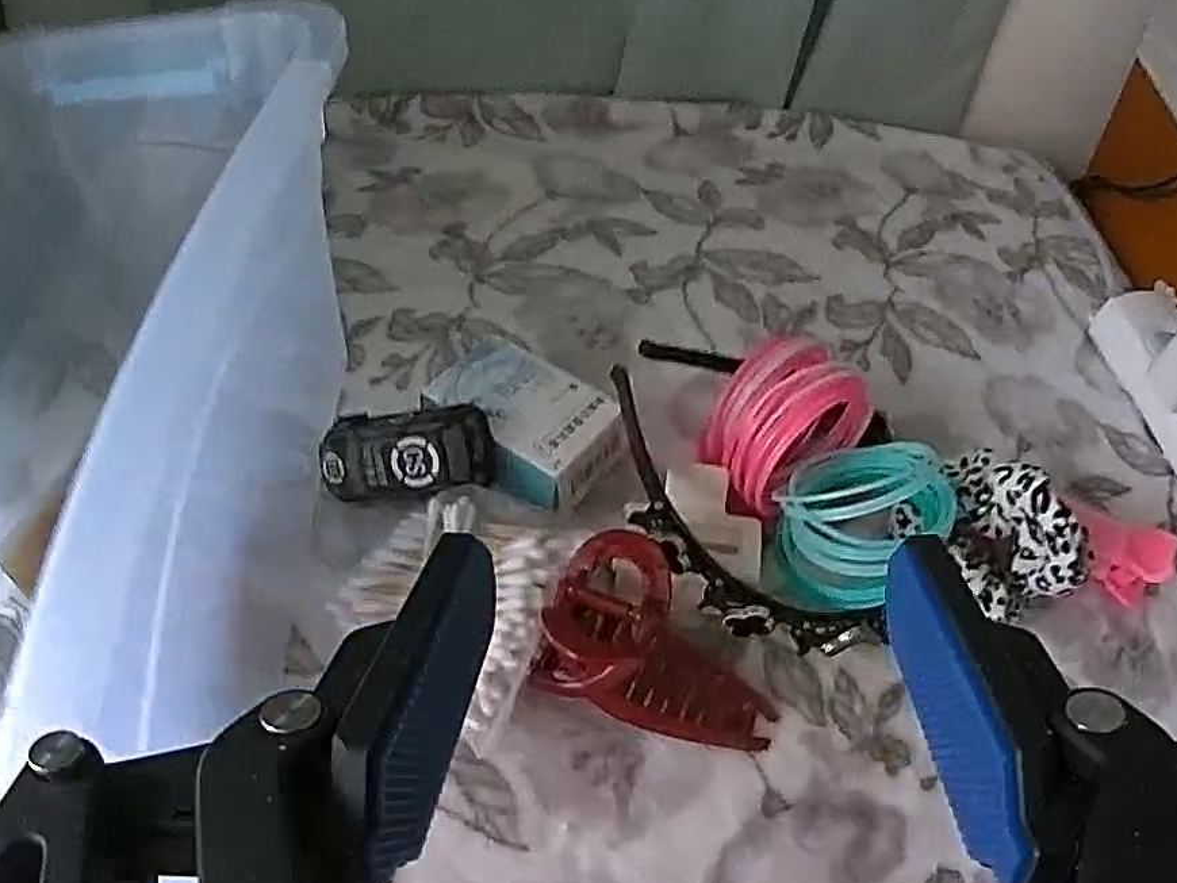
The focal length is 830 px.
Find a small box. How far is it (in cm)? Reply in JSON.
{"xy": [541, 425], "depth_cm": 31.5}
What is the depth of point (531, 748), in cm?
25.1
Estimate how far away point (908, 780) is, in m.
0.252
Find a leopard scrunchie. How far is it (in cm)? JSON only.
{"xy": [1022, 526], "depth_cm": 27.0}
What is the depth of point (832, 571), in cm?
27.2
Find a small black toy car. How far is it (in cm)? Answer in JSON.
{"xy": [406, 455], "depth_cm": 28.7}
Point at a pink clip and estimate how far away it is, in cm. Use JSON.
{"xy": [1130, 560], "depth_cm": 29.5}
